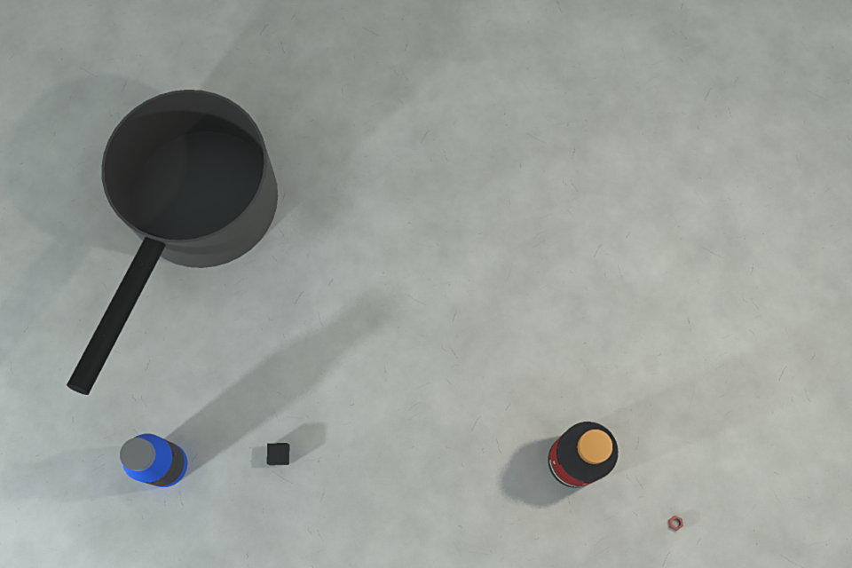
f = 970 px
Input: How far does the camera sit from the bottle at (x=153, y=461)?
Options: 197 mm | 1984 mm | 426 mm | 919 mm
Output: 919 mm
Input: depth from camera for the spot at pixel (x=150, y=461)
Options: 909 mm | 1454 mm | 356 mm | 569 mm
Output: 909 mm
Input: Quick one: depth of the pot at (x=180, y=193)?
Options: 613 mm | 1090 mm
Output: 1090 mm
